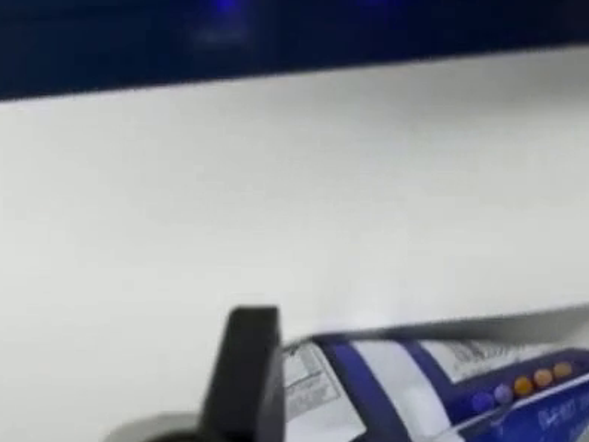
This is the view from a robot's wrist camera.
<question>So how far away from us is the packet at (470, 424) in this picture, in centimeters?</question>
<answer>30.9 centimeters</answer>
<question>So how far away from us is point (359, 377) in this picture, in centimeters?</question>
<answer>32.7 centimeters</answer>
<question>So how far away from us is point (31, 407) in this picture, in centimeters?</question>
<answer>39.8 centimeters</answer>
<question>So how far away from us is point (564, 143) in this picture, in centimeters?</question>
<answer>25.5 centimeters</answer>
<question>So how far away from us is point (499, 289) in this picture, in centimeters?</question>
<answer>32.6 centimeters</answer>
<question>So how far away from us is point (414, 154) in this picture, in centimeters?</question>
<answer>25.7 centimeters</answer>
